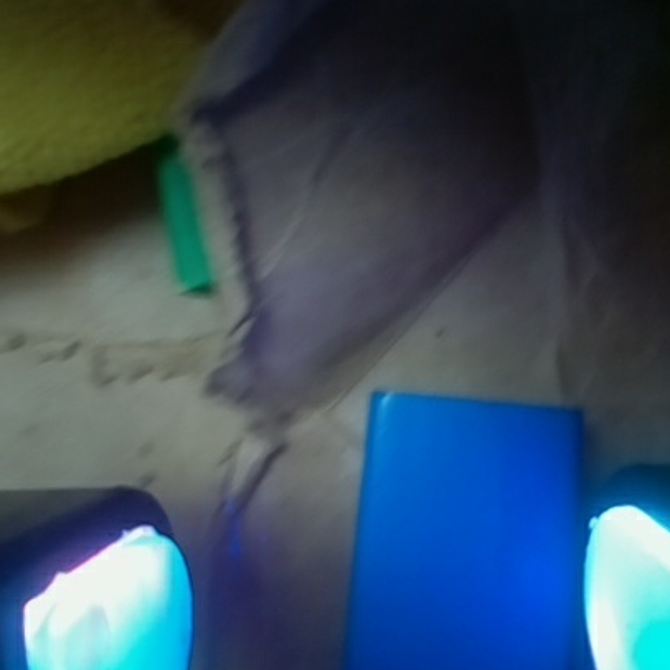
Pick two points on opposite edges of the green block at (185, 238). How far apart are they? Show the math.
True size ≈ 2.5 cm
Opposite edges: (164, 140), (198, 293)
Size in the image = sqrt((198 - 164)^2 + (293 - 140)^2) = 157 px
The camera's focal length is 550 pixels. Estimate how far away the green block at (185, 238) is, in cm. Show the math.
Depth = focal length * true size / size in the image = 550 * 2.5 / 157 = 8.8 cm
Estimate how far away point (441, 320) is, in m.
0.09
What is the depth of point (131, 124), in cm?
8.4
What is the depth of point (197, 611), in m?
0.09
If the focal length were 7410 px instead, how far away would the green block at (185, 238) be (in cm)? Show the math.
Depth = focal length * true size / size in the image = 7410 * 2.5 / 157 = 118.0 cm
